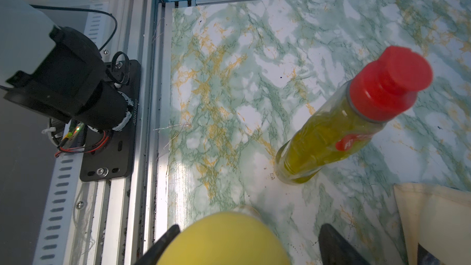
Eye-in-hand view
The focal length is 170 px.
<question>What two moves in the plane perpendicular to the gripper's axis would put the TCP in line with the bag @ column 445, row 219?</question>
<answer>20.3 centimeters to the right and 6.4 centimeters down</answer>
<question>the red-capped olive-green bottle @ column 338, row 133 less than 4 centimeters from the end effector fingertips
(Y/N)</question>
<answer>N</answer>
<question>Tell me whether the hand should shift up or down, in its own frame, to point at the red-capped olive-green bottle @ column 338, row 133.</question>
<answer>up</answer>
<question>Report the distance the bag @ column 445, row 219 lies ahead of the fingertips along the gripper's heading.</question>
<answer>roughly 6.2 centimeters</answer>
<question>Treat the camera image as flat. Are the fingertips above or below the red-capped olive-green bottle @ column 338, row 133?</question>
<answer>below</answer>
